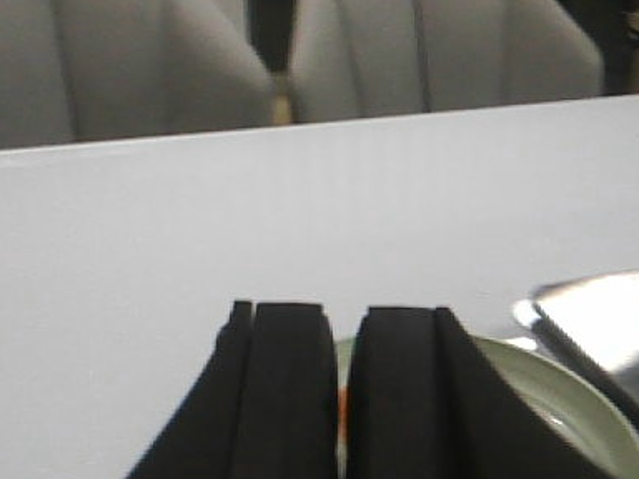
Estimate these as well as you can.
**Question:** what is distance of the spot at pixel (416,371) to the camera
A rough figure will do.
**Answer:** 102 millimetres or so.

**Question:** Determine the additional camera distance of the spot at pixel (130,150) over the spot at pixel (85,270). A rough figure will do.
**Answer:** Depth difference is 217 millimetres.

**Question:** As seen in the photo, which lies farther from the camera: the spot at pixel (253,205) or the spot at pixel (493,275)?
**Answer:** The spot at pixel (253,205), I'd say.

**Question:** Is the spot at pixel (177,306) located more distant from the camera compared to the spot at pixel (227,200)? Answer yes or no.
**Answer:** no

